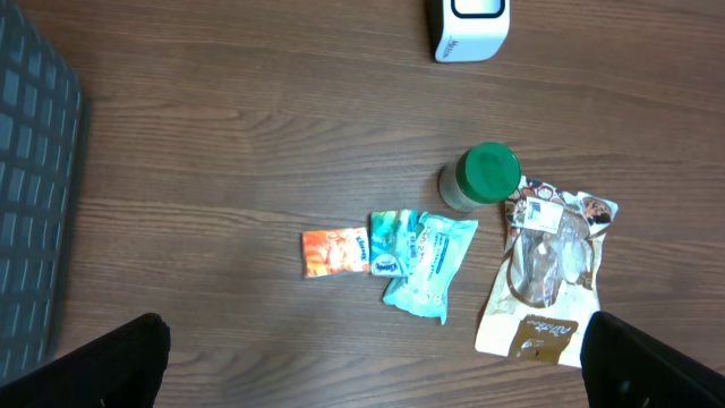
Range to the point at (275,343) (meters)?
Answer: 0.415 m
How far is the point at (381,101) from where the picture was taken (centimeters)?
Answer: 48.4 cm
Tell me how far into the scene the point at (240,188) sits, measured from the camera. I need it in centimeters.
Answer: 43.8 cm
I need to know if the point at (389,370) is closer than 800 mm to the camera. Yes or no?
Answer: yes
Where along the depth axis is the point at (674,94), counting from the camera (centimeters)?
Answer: 55.6 cm
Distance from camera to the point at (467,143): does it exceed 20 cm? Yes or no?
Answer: yes
